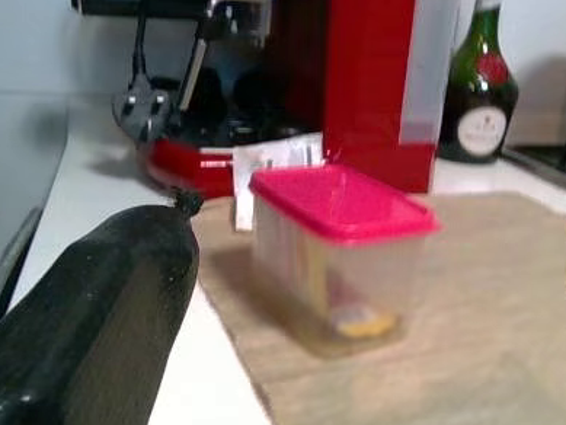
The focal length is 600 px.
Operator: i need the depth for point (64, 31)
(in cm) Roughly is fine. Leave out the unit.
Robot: 59
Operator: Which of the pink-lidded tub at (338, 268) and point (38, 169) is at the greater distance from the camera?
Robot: point (38, 169)
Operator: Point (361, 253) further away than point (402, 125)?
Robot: no
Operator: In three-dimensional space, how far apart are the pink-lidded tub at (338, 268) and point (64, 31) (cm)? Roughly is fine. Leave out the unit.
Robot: 46
